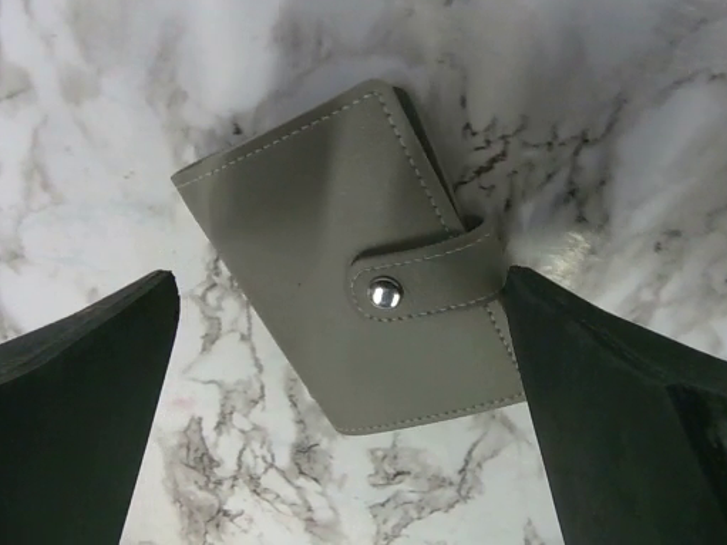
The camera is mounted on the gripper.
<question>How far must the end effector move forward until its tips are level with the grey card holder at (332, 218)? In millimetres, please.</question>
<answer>16 mm</answer>
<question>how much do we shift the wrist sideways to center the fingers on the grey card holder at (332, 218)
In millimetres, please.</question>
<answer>left: 2 mm</answer>
